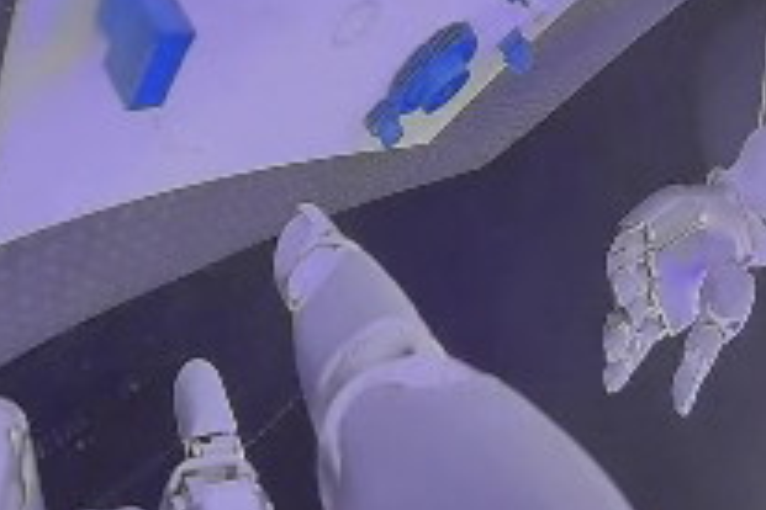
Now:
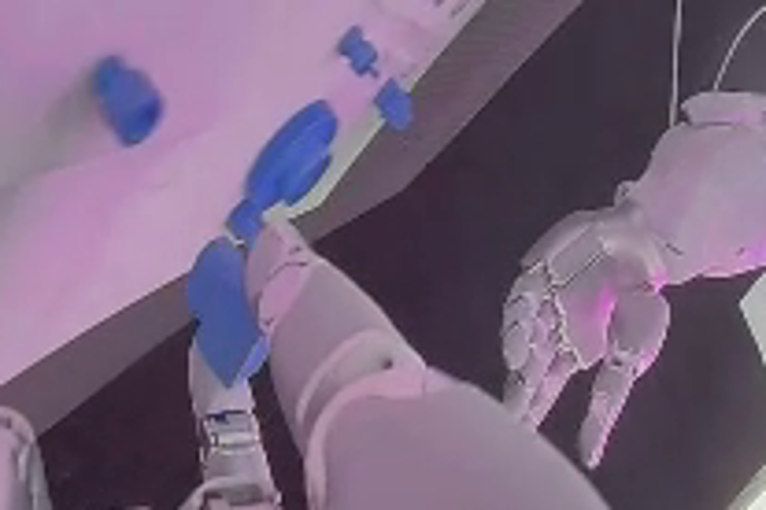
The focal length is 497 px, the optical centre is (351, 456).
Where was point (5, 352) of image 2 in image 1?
[180, 150]
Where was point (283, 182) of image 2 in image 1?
[422, 92]
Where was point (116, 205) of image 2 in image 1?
[311, 40]
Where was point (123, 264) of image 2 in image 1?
[288, 113]
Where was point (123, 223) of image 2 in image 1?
[307, 64]
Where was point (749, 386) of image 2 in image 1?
out of view
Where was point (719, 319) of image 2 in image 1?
out of view
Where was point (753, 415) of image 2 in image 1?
out of view
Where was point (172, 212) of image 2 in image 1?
[338, 77]
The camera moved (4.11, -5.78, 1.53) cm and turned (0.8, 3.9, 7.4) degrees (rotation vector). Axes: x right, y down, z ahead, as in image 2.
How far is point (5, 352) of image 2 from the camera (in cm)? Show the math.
Match in image 1: (180, 150)
Lens distortion: too large to triangulate
Depth ~ 17.1 cm
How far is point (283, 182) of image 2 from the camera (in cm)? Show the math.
Match in image 1: (422, 92)
Lens distortion: too large to triangulate
Depth ~ 24.8 cm
